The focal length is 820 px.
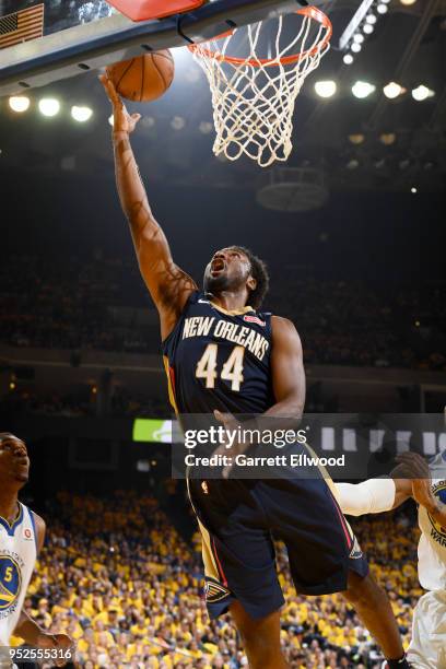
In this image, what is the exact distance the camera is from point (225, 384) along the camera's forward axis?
10.9ft

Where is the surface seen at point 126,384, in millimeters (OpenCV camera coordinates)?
(-2289, 1177, 19469)

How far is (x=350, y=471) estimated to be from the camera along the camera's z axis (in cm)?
965

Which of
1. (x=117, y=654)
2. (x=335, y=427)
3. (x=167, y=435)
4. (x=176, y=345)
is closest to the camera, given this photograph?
(x=176, y=345)

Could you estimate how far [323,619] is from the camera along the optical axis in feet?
34.5

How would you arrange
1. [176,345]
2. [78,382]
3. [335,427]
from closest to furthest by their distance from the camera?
1. [176,345]
2. [335,427]
3. [78,382]

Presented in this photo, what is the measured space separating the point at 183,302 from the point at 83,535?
1178 cm

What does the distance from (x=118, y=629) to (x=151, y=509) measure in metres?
6.71

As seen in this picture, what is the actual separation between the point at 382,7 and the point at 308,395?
10.5 metres

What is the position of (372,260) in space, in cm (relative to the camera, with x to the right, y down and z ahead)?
(363, -180, 2003)

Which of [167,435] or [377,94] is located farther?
[167,435]

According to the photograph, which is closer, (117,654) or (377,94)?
(117,654)

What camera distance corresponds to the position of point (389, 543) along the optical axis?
47.5 ft

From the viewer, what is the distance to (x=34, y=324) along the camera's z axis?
60.0ft

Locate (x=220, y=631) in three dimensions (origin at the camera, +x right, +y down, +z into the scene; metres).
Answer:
(-0.03, 3.52, 9.75)

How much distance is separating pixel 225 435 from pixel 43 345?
15.5 metres

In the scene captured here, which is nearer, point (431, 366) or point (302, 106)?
point (302, 106)

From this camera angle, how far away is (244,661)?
359 inches

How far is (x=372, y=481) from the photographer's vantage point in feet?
13.3

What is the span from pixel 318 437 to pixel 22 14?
28.9 ft

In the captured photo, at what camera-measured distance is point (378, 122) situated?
14.1 m

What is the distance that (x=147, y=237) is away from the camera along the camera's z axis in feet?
11.9

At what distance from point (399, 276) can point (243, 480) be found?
17331 millimetres
